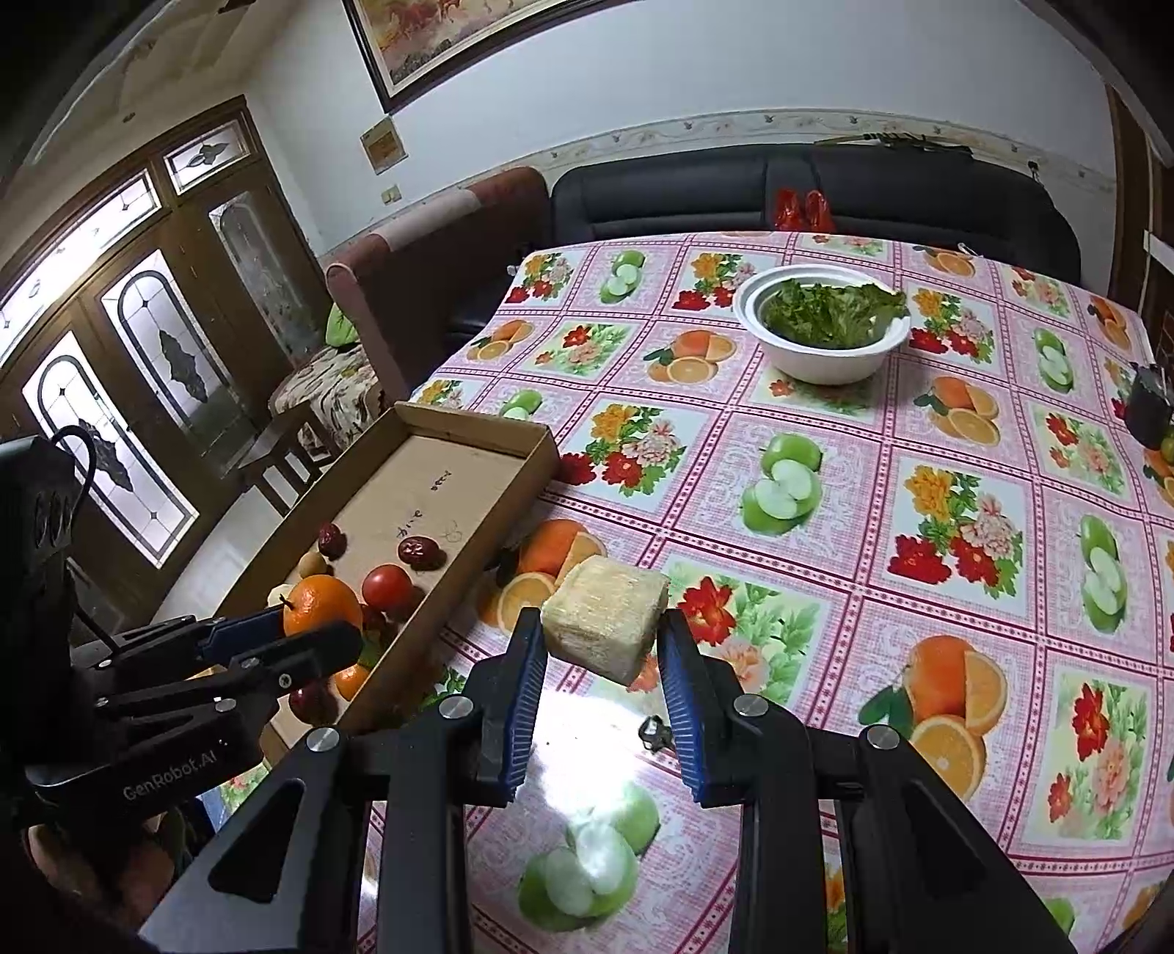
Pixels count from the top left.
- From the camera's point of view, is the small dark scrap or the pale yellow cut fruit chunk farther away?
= small dark scrap
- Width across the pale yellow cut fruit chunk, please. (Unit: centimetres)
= 2.8
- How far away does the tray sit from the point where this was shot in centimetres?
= 37.4
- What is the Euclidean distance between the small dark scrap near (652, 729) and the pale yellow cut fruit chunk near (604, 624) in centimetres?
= 12.3
